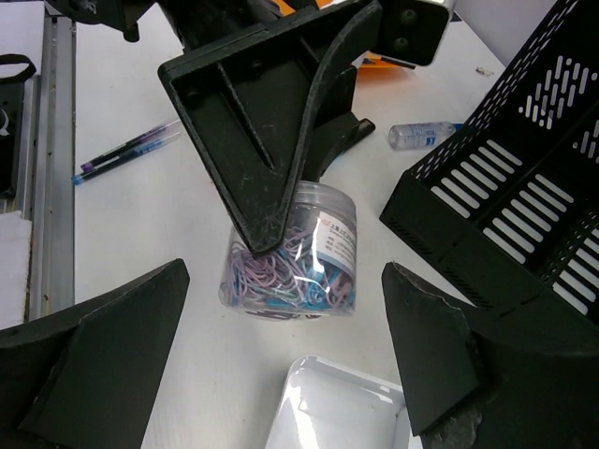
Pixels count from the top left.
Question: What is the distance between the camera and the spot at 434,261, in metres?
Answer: approximately 0.408 metres

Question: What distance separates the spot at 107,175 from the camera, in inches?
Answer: approximately 17.0 inches

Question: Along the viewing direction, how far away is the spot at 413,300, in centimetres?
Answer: approximately 11.3 centimetres

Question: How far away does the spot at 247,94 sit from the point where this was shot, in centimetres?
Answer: approximately 15.6 centimetres

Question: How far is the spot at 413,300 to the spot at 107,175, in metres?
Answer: approximately 0.422 metres

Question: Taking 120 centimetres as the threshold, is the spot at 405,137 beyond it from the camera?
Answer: no

